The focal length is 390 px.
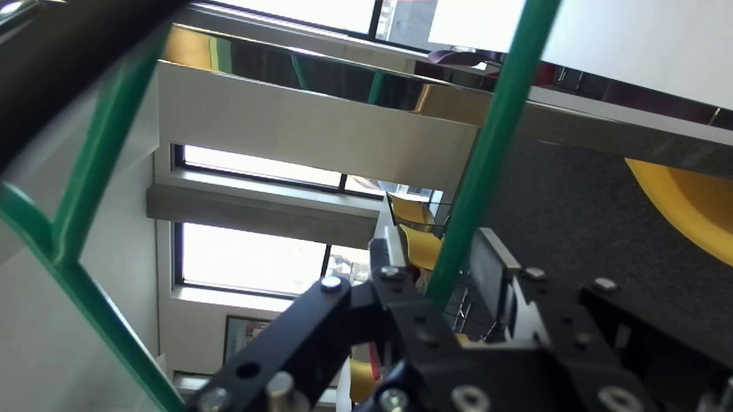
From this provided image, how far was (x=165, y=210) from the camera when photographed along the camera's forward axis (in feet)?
12.091

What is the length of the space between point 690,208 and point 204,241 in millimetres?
4171

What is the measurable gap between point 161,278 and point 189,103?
1964 mm

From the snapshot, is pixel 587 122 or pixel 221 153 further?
pixel 221 153

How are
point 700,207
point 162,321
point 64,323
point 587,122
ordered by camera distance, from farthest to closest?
1. point 162,321
2. point 64,323
3. point 700,207
4. point 587,122

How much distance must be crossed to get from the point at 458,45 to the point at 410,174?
1.628 metres

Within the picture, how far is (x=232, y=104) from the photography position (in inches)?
131.73

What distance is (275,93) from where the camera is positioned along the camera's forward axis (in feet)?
10.907

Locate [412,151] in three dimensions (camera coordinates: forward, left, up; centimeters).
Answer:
(361.1, -47.9, 49.4)

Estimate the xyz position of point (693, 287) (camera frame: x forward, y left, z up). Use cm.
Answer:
(143.6, -121.7, -30.1)

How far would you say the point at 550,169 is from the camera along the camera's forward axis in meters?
2.416

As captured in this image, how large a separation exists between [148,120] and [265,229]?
5.472 feet

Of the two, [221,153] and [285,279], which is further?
[285,279]

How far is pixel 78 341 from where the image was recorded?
2.707 m

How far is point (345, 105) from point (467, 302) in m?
1.943

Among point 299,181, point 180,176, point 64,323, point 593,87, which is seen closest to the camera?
point 593,87

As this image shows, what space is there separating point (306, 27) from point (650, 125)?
340.5 centimetres

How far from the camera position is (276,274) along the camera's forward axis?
4.435 metres

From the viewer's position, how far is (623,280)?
173.8 centimetres

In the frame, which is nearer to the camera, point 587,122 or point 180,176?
point 587,122

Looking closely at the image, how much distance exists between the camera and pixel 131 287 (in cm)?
352.0

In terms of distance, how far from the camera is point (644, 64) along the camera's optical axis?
882mm

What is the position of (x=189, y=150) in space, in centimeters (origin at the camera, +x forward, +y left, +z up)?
(382.9, 166.8, 54.1)
